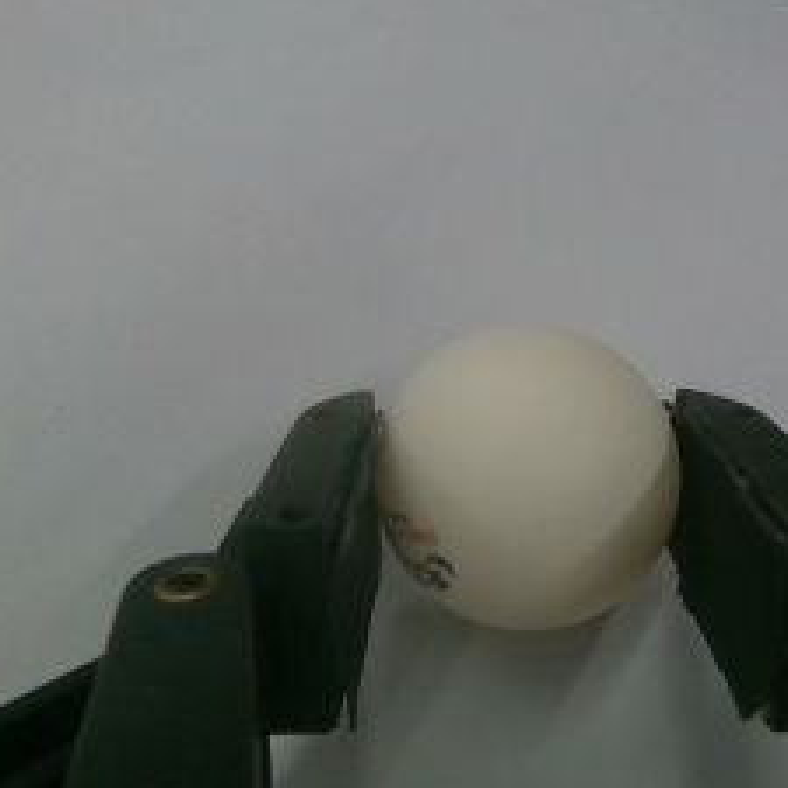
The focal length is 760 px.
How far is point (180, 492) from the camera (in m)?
0.119
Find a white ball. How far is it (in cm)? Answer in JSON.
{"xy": [523, 474], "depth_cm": 7.4}
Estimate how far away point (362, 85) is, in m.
0.187
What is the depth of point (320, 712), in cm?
7.2
